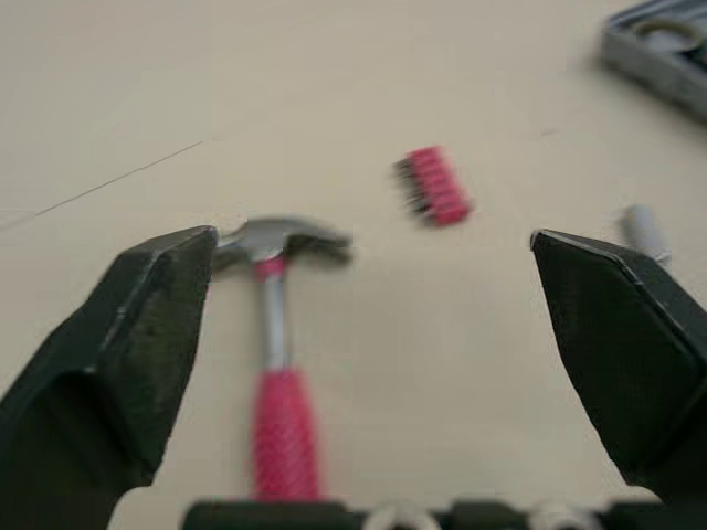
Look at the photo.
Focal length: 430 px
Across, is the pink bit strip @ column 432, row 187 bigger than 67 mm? No.
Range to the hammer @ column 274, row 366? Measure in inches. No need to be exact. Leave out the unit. 7
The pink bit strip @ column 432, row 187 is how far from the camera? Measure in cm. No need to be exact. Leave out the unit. 22
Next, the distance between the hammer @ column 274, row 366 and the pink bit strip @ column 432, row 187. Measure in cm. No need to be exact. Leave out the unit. 12
